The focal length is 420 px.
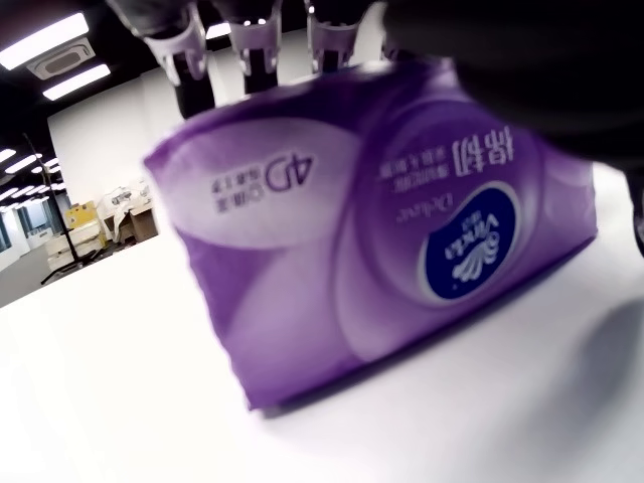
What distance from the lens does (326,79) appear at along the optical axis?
0.08m

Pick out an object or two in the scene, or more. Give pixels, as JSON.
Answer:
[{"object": "tissue pack", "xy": [383, 230]}]
